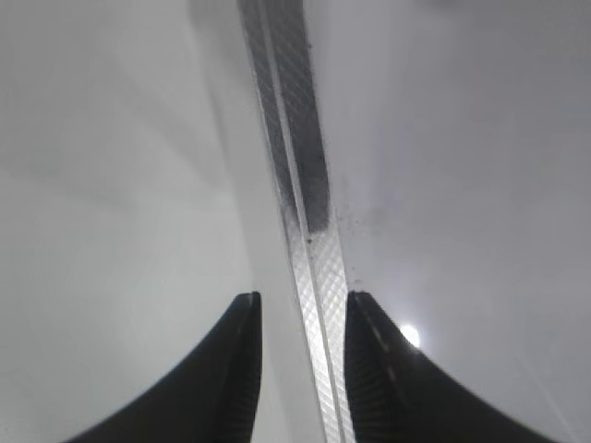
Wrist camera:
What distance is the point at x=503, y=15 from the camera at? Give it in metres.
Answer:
The point at x=503, y=15 sits about 0.133m away.
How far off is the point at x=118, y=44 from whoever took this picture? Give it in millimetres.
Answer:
Approximately 143mm.
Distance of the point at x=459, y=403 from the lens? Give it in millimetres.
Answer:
Roughly 71mm.
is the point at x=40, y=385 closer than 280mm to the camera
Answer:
yes
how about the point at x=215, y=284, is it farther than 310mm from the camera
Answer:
no
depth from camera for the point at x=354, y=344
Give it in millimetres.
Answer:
It's about 104mm away.
